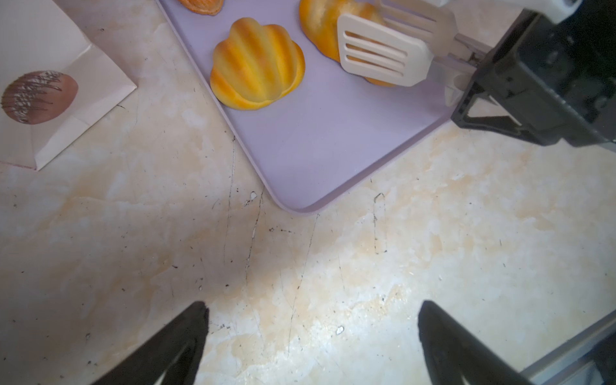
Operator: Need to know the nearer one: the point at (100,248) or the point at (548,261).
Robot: the point at (100,248)
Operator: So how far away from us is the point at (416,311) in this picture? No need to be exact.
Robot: 0.21m
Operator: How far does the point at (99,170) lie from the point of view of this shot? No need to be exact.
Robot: 0.20m
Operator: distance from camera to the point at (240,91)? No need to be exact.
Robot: 0.20m
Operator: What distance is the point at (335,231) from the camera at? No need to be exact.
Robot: 0.21m
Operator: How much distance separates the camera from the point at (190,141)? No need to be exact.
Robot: 0.21m
